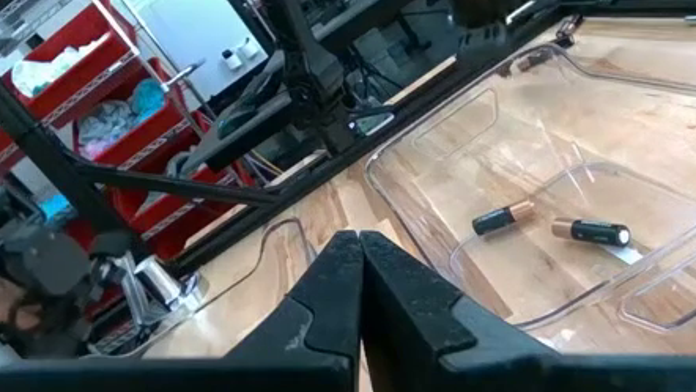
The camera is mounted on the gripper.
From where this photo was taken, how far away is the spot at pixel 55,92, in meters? 2.193
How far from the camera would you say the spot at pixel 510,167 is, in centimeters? 49.4
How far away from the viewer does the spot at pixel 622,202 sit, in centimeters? 37.1
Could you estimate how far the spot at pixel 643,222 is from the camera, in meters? 0.346
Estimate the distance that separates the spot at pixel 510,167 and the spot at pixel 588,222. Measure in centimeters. 14.7
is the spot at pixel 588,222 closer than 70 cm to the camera yep
